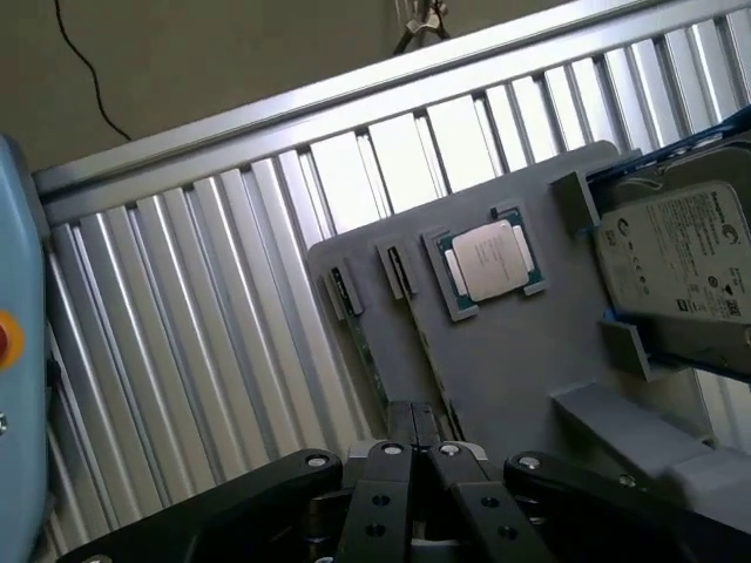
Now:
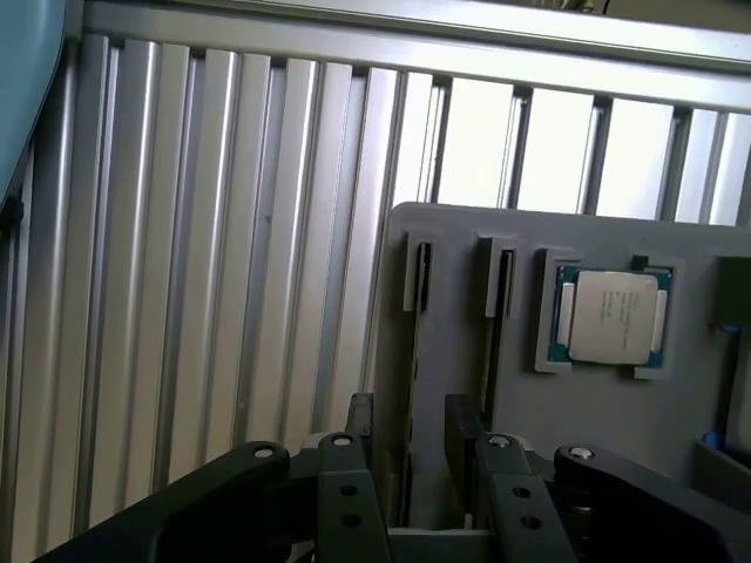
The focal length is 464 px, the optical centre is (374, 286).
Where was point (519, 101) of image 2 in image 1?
[365, 137]
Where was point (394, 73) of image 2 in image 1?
[269, 159]
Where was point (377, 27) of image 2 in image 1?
[243, 134]
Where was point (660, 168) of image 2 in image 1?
[482, 139]
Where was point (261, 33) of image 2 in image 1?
[167, 173]
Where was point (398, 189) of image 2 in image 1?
[306, 237]
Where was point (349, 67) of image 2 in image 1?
[235, 170]
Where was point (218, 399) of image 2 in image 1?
[247, 439]
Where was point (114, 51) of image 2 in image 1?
[75, 229]
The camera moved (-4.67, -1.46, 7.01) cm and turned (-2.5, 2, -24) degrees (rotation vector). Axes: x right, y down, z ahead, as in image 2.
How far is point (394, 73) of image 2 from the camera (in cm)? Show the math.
Same point in image 1: (269, 159)
Lens distortion: small
Without the rotation = (269, 159) rotated by (2.5, -2, 24) degrees = (317, 101)
Parallax in x = 317 - 394 = -77 px
Pixels from centre = 317 - 374 = -57 px
Depth = (focal length * move right - pixels from centre * move ahead) / parallax = (464 * (-4.67) - (-57) * 7.01) / (-77) = (-2166.88 - (-399.57)) / (-77) = -1767.31 / (-77) = 23.0 cm
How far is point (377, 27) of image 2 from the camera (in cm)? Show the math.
Same point in image 1: (243, 134)
Lens distortion: small
Without the rotation = (243, 134) rotated by (2.5, -2, 24) degrees = (303, 66)
Parallax in x = 303 - 377 = -74 px
Pixels from centre = 303 - 374 = -71 px
Depth = (focal length * move right - pixels from centre * move ahead) / parallax = (464 * (-4.67) - (-71) * 7.01) / (-74) = (-2166.88 - (-497.71)) / (-74) = -1669.17 / (-74) = 22.6 cm
